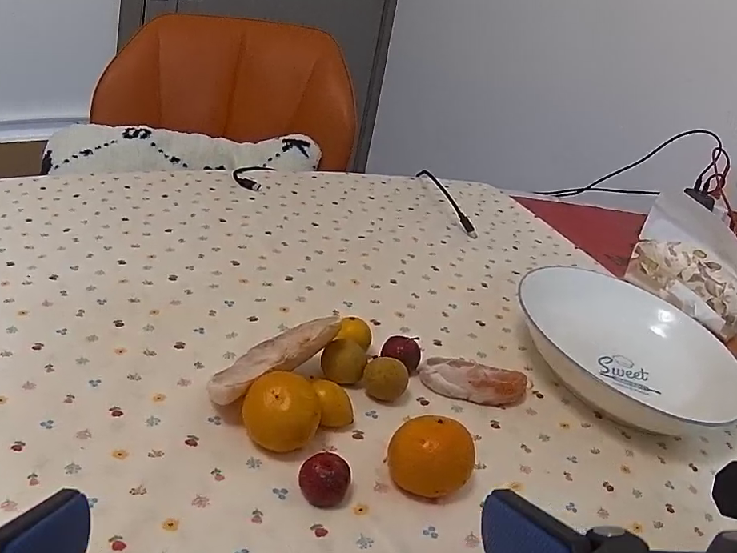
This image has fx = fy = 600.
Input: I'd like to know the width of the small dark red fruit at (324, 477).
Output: 2.3 centimeters
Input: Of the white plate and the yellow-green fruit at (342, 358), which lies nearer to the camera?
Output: The yellow-green fruit
